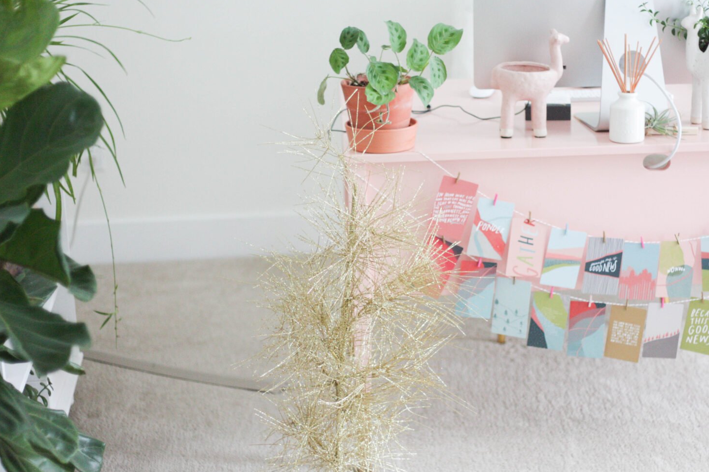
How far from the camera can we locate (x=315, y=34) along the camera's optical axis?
10.0 feet

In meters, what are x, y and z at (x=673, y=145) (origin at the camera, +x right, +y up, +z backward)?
(0.64, 0.18, -1.85)

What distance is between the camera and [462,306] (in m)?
2.01

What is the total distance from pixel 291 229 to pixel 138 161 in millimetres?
561

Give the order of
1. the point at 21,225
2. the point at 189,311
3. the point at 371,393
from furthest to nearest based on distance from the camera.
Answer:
the point at 189,311
the point at 371,393
the point at 21,225

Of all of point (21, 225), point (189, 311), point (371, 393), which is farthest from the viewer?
point (189, 311)

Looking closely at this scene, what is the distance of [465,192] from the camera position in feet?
6.16

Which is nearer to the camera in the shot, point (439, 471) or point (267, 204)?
point (439, 471)

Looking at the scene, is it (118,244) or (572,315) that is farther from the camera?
(118,244)

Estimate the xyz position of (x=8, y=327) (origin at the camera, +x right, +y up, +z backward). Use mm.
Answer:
(-353, -94, -965)

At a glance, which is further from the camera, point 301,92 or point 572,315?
point 301,92

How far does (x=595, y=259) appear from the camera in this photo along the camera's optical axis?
1.91m

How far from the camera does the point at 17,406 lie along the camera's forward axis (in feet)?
3.32

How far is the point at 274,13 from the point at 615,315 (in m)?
1.63

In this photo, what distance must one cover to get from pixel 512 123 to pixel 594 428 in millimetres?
725

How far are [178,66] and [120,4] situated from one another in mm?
258

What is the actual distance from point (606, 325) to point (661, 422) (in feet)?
1.03

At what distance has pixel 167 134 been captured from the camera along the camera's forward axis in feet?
10.3

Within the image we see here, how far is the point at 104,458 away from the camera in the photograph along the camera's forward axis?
202 cm

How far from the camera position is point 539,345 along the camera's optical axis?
1983 millimetres

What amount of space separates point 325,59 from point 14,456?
2.21 meters

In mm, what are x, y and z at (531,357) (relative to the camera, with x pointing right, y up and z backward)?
(467, -322, -2427)

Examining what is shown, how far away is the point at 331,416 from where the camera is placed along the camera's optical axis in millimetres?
1678
